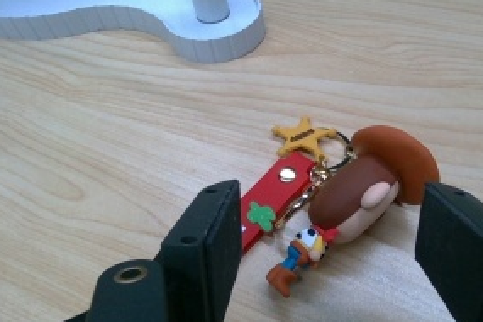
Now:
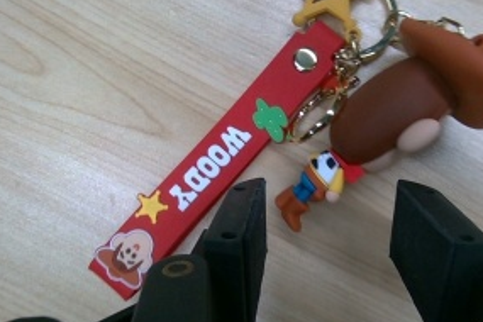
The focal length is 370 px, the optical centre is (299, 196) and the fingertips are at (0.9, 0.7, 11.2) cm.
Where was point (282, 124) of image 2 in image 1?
[271, 218]
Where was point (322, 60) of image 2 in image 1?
[300, 174]
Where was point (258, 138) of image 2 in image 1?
[251, 230]
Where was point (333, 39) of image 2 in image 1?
[307, 162]
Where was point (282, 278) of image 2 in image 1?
out of view
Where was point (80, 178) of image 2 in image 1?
[90, 275]
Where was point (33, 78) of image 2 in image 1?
[72, 203]
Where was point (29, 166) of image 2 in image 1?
[46, 268]
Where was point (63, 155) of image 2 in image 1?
[80, 257]
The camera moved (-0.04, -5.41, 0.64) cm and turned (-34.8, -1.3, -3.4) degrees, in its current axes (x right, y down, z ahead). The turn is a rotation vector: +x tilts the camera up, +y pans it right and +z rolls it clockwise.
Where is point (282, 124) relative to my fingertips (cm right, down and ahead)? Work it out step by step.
In image 1: (271, 218)
Lens distortion: small
With the camera's turn undone = (271, 218) rotated by (34.8, 1.3, 3.4) degrees = (282, -31)
Parallax in y = -31 - 124 = -155 px
Pixels from centre = -31 - 196 = -227 px
Depth = (focal length * move down - pixels from centre * move ahead) / parallax = (370 * (-5.41) - (-227) * 0.64) / (-155) = (-2001.7 - (-145.28)) / (-155) = -1856.42 / (-155) = 12.0 cm
Right of the camera = (x - centre x) * depth / focal length = (282 - 299) * 12.0 / 370 = -0.6 cm
Down from the camera = (y - centre y) * depth / focal length = (124 - 196) * 12.0 / 370 = -2.3 cm
Offset = (right, down, depth) - fingertips = (-0.6, -2.3, 12.0) - (0.9, 0.7, 11.2) = (-1.5, -3.0, 0.8) cm
If I closed now, would that point be between the fingertips? no
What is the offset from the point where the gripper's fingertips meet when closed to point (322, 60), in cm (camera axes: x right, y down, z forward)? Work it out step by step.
In image 1: (300, 174)
Lens distortion: small
With the camera's turn undone = (300, 174) rotated by (34.8, 1.3, 3.4) degrees = (320, -95)
Parallax in y = -95 - 60 = -155 px
Pixels from centre = -95 - 196 = -291 px
Depth = (focal length * move down - pixels from centre * move ahead) / parallax = (370 * (-5.41) - (-291) * 0.64) / (-155) = (-2001.7 - (-186.24)) / (-155) = -1815.46 / (-155) = 11.7 cm
Right of the camera = (x - centre x) * depth / focal length = (322 - 299) * 11.7 / 370 = 0.7 cm
Down from the camera = (y - centre y) * depth / focal length = (60 - 196) * 11.7 / 370 = -4.3 cm
Offset = (right, down, depth) - fingertips = (0.7, -4.3, 11.7) - (0.9, 0.7, 11.2) = (-0.2, -5.0, 0.5) cm
If I closed now, would that point be between the fingertips? no
